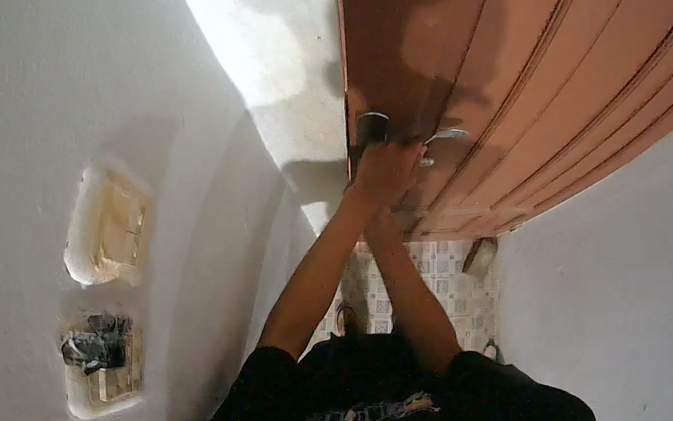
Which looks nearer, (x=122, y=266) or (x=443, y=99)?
(x=122, y=266)

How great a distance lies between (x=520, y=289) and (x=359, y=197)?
1.024m

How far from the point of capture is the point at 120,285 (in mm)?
162

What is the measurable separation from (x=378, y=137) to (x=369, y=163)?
8.0 cm

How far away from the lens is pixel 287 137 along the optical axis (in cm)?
47.5

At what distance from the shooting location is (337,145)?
1.615 feet

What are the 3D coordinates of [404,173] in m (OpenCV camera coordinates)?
(0.105, -0.056, 0.460)

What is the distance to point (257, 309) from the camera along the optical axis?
0.494 metres

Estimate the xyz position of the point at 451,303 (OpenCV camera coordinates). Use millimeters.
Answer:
(565, 461, 1371)

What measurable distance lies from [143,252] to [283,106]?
27.5cm

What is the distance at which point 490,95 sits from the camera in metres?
0.411

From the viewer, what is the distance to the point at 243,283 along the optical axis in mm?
432

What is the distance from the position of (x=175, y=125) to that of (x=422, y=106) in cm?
36.4

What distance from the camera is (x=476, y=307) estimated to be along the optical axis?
4.361 feet

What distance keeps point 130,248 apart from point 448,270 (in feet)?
4.699

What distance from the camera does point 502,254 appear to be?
1.261 m

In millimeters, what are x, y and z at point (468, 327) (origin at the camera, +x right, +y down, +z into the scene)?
(648, 581, 1308)

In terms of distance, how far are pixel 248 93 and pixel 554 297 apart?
45.08 inches

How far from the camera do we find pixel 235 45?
0.283m
